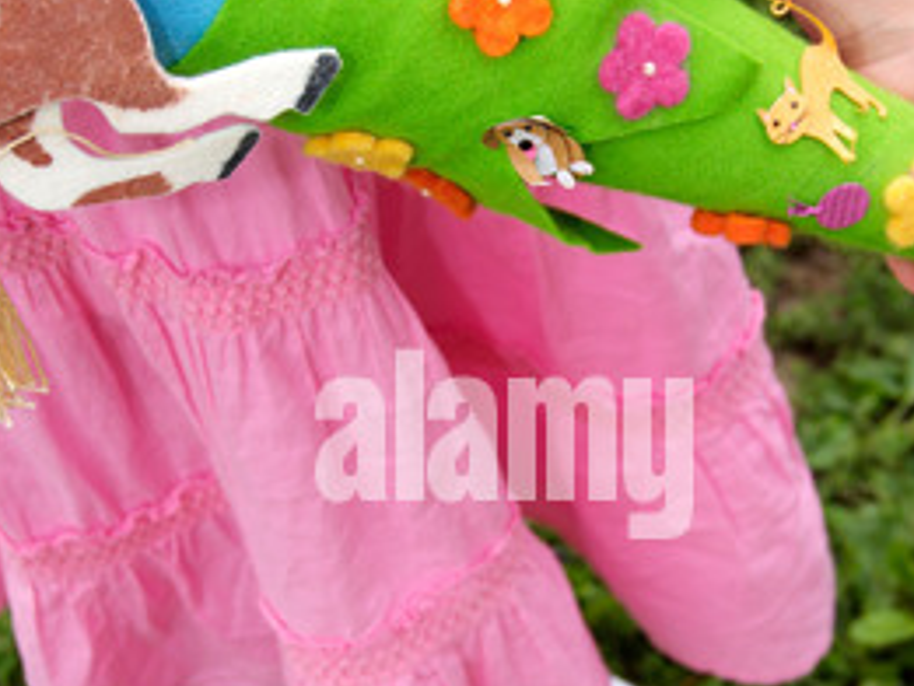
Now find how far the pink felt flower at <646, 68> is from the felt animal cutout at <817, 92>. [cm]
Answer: 8.2
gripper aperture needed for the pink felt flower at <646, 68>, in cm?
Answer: 3.5
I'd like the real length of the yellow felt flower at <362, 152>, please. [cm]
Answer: 3.7
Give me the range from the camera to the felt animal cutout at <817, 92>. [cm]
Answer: 93.8
